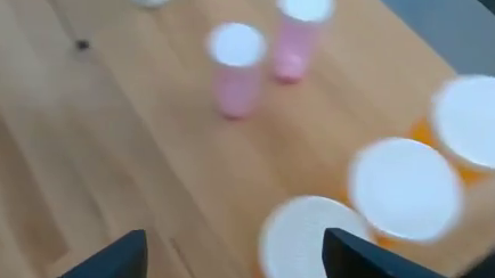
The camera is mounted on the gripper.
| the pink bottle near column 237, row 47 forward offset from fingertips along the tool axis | 10.3 cm |
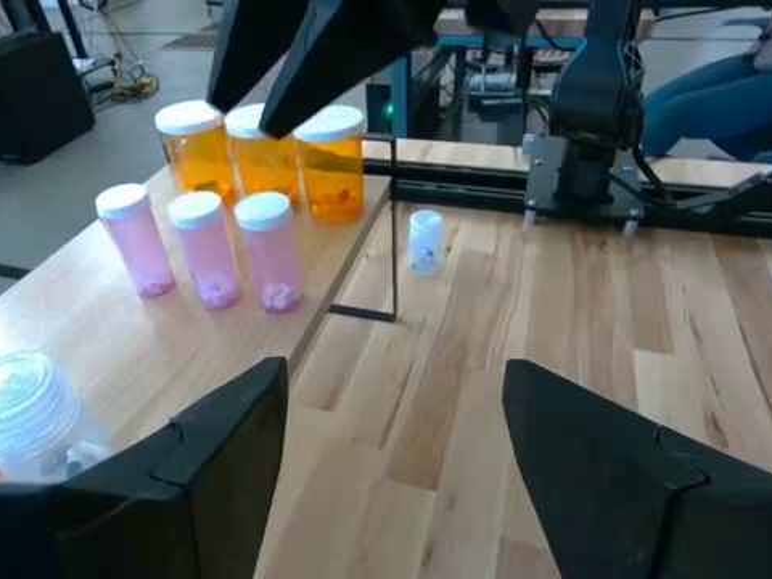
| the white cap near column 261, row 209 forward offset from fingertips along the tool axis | 15.5 cm |
